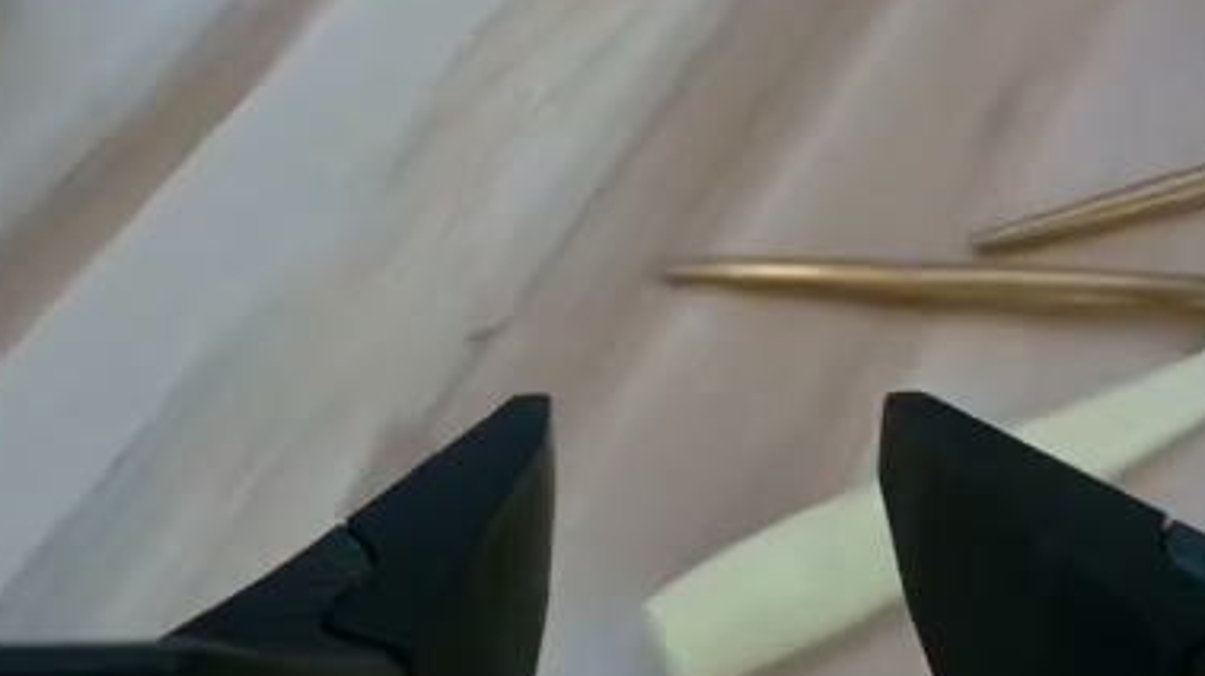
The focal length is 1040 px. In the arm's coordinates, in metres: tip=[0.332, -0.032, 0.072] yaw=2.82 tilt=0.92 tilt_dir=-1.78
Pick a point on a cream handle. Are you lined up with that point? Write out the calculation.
Cream handle: pixel (801, 581)
Where the gripper would land if lowered straight down: (755, 618)
Offset right in the picture ≈ 0.008 m
Offset up in the picture ≈ 0.007 m
Picture right, in the arm's axes = (cos(yaw), sin(yaw)) = (cos(2.82), sin(2.82)) = (-0.949, 0.316)
Picture up, in the arm's axes = (-sin(yaw), cos(yaw)) = (-0.316, -0.949)
Move = offset right * picture right + offset up * picture up = 0.008 * (-0.949, 0.316) + 0.007 * (-0.316, -0.949) = (-0.010, -0.004) m
New position = tip + move = (0.332, -0.032) + (-0.010, -0.004) = (0.322, -0.036) m
Length of the move = sqrt((-0.010)^2 + (-0.004)^2) = 0.011 m
Lined up (within 0.02 m)? 0.011 < 0.02, so yes
